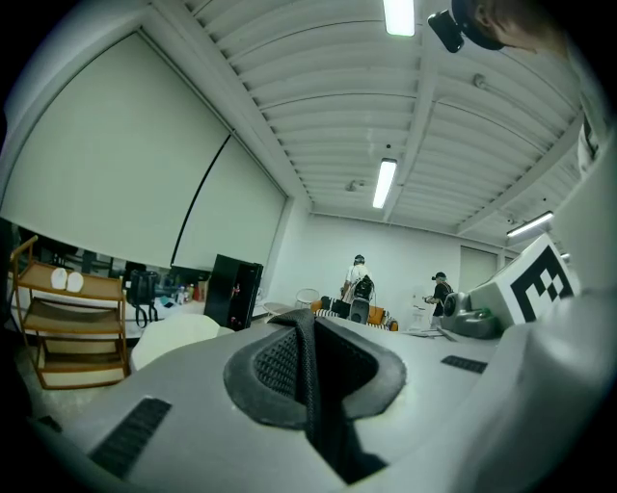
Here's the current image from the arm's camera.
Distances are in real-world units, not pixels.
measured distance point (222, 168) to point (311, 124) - 127 centimetres
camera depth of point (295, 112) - 143 centimetres
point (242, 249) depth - 214 centimetres
